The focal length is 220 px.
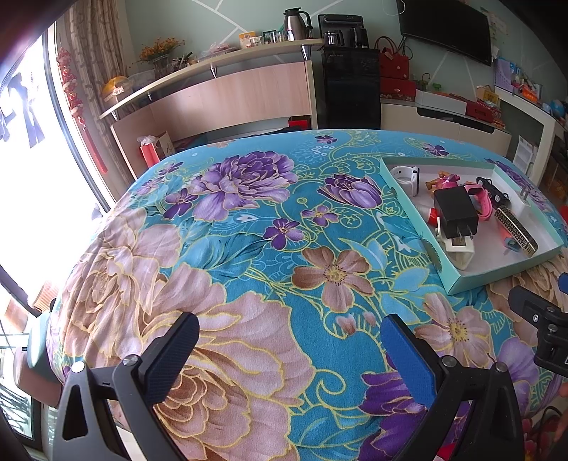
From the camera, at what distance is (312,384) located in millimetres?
138

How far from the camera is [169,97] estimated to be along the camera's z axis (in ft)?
3.70

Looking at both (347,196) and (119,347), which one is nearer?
(119,347)

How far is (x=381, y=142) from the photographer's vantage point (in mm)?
383

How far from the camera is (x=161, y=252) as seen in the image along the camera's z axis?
251 mm

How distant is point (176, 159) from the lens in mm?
477

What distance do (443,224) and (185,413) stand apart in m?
0.29

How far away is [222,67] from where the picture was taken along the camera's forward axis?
113.8 centimetres

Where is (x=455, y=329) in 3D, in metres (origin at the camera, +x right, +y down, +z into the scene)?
(0.147, 0.069, 0.140)

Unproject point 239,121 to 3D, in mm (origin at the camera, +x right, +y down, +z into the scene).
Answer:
(-347, -915, 1333)

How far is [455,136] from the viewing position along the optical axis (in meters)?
1.06

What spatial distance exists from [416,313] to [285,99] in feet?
4.87

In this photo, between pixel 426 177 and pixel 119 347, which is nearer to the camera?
pixel 119 347

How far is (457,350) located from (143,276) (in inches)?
13.55

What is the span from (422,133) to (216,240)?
1.53m

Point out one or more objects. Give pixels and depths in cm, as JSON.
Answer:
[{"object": "floral cloth", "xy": [248, 248], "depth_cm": 23.6}]

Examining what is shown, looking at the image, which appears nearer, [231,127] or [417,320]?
[417,320]

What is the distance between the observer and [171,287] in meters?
0.21
